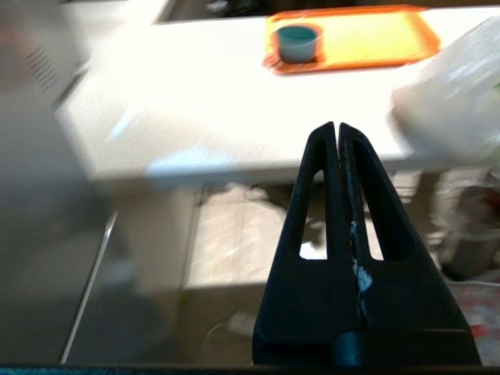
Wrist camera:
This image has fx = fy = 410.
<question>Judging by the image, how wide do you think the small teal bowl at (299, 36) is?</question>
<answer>8.5 cm wide.</answer>
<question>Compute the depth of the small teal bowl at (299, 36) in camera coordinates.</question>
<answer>Around 94.8 cm.</answer>
